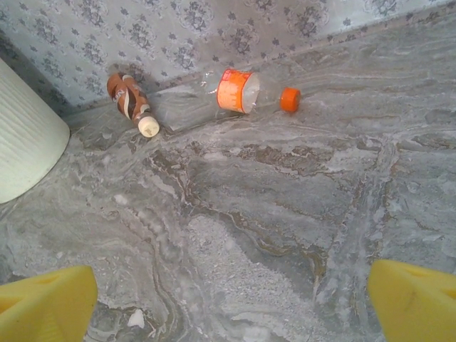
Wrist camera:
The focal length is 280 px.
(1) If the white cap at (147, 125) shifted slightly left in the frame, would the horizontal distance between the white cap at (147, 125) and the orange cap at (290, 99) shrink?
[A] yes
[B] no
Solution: [B]
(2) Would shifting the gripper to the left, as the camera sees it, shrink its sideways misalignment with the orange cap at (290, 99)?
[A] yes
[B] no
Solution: [B]
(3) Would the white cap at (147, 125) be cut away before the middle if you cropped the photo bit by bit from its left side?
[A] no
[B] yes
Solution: [B]
